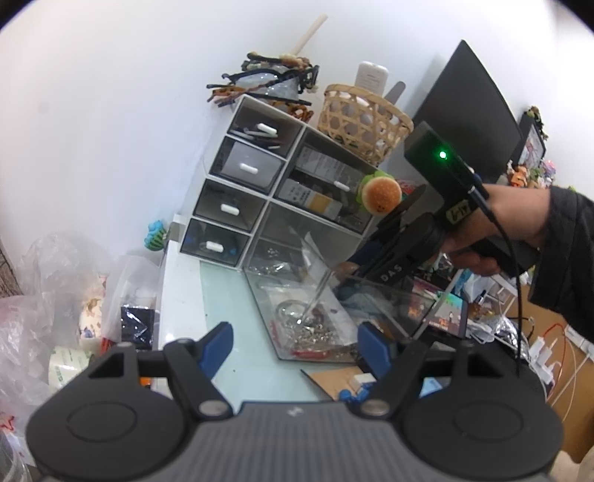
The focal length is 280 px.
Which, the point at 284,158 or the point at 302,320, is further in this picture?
the point at 284,158

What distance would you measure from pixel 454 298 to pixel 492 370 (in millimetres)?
444

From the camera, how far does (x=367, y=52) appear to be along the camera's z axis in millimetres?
384

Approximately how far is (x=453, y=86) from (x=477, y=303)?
54.0cm

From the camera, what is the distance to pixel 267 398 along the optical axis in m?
0.174

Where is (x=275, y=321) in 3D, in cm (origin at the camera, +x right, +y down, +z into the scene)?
(-1.7, 5.3, 23.7)

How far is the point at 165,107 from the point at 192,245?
0.234m

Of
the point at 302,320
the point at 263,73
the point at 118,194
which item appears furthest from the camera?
the point at 118,194

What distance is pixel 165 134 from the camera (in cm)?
35.2

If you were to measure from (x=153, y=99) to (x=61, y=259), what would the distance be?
0.278 meters

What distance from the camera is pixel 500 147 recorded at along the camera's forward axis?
0.505 meters

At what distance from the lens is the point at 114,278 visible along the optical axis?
0.358 metres

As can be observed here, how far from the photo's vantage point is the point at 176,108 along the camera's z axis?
1.117 ft

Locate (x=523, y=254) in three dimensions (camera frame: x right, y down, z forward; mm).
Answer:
(226, -6, 202)

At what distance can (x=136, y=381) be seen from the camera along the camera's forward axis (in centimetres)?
6.5

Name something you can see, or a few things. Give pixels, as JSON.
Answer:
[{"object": "tabletop", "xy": [223, 315]}]

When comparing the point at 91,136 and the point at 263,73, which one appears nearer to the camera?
the point at 263,73

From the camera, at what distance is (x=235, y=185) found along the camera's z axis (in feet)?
0.916
